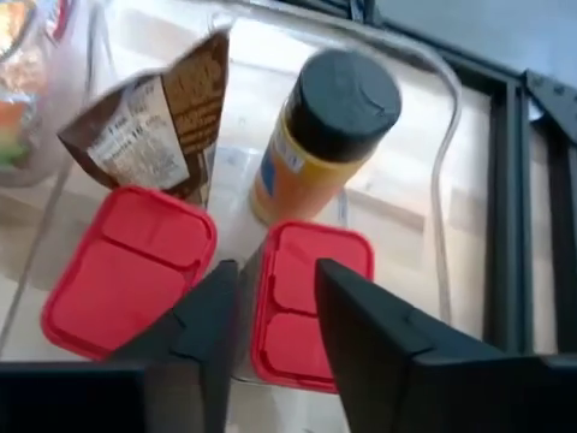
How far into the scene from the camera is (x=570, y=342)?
271 millimetres

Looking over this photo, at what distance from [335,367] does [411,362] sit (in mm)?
42

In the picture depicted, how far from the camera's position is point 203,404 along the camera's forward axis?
0.195ft

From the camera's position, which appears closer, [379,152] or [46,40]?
[46,40]

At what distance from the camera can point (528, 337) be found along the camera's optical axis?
0.831 feet

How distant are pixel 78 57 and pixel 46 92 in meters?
0.050

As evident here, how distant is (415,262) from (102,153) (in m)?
0.212

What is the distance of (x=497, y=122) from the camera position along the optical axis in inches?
13.31

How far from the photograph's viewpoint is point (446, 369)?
5.8 centimetres

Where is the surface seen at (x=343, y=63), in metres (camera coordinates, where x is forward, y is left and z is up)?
(0.165, -0.022, 0.064)

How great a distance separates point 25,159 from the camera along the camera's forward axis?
20.1 cm

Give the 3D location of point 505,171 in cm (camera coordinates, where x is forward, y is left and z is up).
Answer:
(30.6, -16.0, 3.4)

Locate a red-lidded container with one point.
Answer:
[309,300]

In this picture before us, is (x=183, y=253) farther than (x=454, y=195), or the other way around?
(x=454, y=195)

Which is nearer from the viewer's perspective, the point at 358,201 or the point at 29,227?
the point at 29,227

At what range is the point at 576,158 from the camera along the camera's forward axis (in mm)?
328

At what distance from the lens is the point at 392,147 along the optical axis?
12.10 inches
